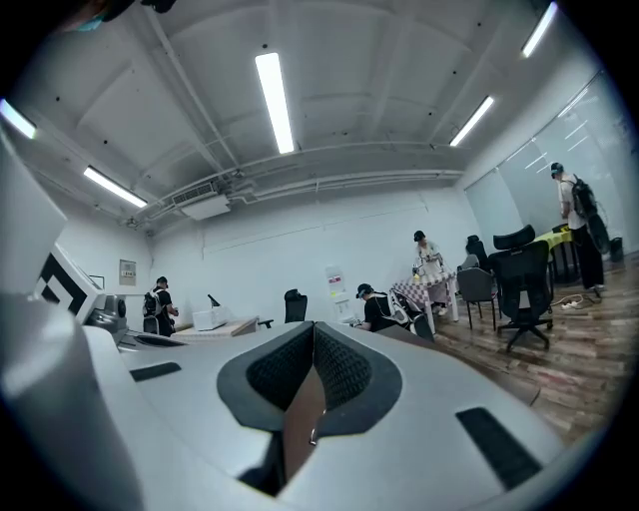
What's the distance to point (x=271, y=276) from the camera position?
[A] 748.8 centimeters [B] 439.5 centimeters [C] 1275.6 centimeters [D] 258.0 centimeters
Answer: D
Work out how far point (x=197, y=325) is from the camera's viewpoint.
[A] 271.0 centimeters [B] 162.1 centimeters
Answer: B
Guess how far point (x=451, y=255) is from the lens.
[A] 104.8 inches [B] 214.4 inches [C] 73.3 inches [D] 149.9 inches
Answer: A
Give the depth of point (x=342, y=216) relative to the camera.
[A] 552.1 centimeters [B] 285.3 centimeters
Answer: B
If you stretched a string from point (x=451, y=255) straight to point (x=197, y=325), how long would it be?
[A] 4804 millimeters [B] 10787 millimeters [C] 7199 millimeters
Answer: A
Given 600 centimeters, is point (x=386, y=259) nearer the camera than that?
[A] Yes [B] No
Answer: A
